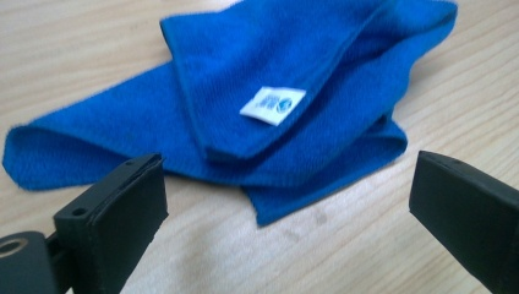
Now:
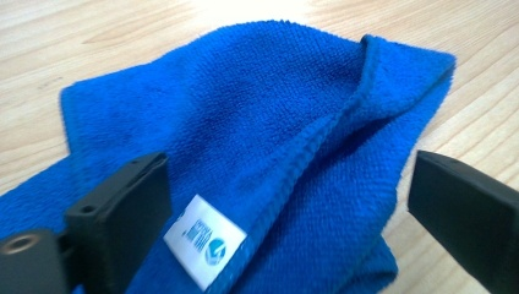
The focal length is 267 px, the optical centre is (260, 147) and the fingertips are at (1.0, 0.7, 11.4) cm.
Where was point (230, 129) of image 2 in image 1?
[287, 47]
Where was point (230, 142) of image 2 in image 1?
[288, 55]
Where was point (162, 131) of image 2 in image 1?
[237, 47]
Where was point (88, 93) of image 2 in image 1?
[182, 23]
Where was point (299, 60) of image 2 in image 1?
[339, 6]
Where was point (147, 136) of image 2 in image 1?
[226, 49]
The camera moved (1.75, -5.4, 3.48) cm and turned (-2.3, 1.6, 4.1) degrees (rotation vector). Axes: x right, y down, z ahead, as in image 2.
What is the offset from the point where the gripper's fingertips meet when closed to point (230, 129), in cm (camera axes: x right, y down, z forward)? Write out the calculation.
Same point in image 1: (287, 47)
Lens distortion: small
Without the rotation = (287, 47) rotated by (2.3, -1.6, -4.1) degrees = (272, 33)
Shift in y = 33 - 129 = -96 px
Pixels from centre = 33 - 147 = -114 px
Depth = (focal length × move down - pixels from centre × move ahead) / shift = (267 × (-5.4) - (-114) × 3.48) / (-96) = (-1441.8 - (-396.72)) / (-96) = -1045.08 / (-96) = 10.9 cm
Right of the camera = (x - centre x) × depth / focal length = (230 - 260) × 10.9 / 267 = -1.2 cm
Down from the camera = (y - centre y) × depth / focal length = (129 - 147) × 10.9 / 267 = -0.7 cm
From the fingertips = (right, down, depth) - fingertips = (-1.2, -0.7, 10.9) - (1.0, 0.7, 11.4) = (-2.2, -1.4, -0.5) cm
Would the fingertips close on that exact spot? maybe
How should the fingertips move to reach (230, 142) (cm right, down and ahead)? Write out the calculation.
Same point in image 1: (288, 55)
Lens distortion: small
Without the rotation = (288, 55) rotated by (2.3, -1.6, -4.1) degrees = (274, 42)
Shift in y = 42 - 142 = -100 px
Pixels from centre = 42 - 147 = -105 px
Depth = (focal length × move down - pixels from centre × move ahead) / shift = (267 × (-5.4) - (-105) × 3.48) / (-100) = (-1441.8 - (-365.4)) / (-100) = -1076.4 / (-100) = 10.8 cm
Right of the camera = (x - centre x) × depth / focal length = (230 - 260) × 10.8 / 267 = -1.2 cm
Down from the camera = (y - centre y) × depth / focal length = (142 - 147) × 10.8 / 267 = -0.2 cm
From the fingertips = (right, down, depth) - fingertips = (-1.2, -0.2, 10.8) - (1.0, 0.7, 11.4) = (-2.2, -0.9, -0.6) cm
Would the fingertips close on that exact spot? maybe
